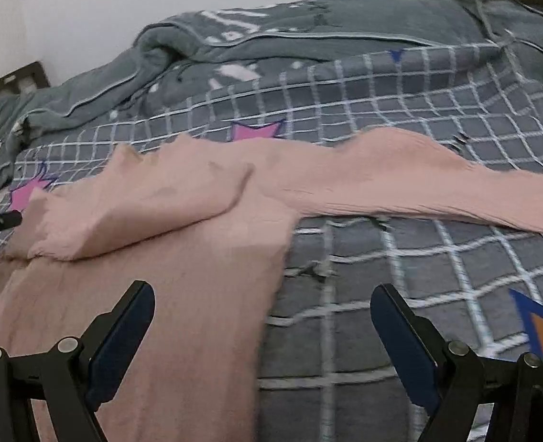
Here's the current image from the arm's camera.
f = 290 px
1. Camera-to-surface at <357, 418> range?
Approx. 10.6 cm.
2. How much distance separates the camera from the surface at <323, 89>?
Approx. 39.6 cm.
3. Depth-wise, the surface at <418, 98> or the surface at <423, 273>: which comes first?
The surface at <423, 273>.
